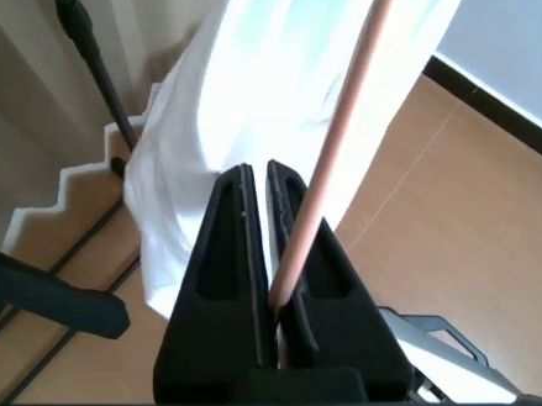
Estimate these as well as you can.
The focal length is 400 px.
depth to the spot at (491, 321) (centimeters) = 122.4
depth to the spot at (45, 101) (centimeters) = 86.3
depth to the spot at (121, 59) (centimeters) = 101.7
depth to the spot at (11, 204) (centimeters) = 100.4
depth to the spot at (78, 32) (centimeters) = 44.9
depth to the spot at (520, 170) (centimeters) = 139.3
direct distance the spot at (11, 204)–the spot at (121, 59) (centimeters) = 48.6
